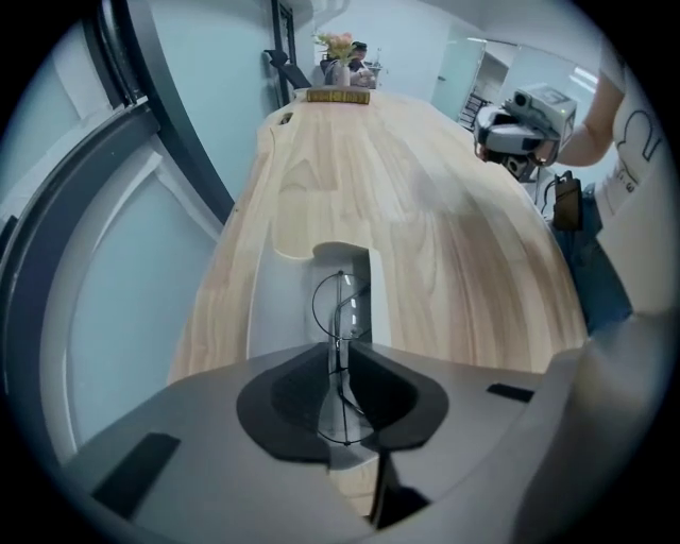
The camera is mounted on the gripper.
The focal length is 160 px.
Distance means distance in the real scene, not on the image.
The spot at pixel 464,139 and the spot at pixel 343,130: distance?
42 centimeters
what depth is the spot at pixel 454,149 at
30 centimeters
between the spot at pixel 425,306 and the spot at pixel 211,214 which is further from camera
the spot at pixel 211,214
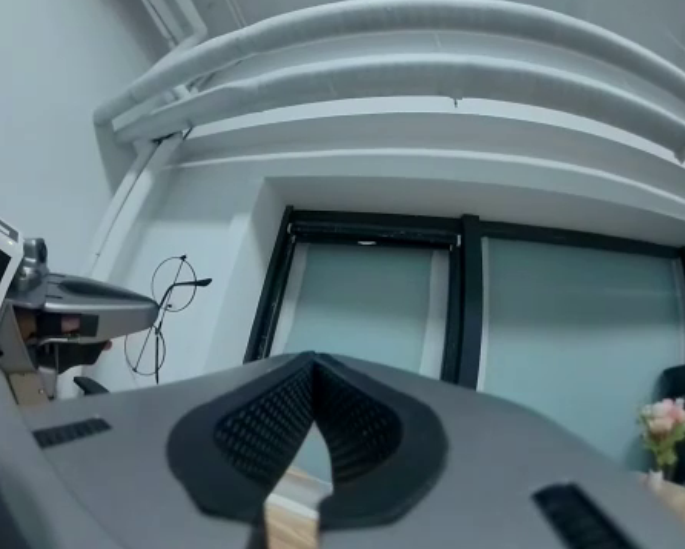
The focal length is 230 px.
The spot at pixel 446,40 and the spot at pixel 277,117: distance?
119 centimeters
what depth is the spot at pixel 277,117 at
90 centimeters
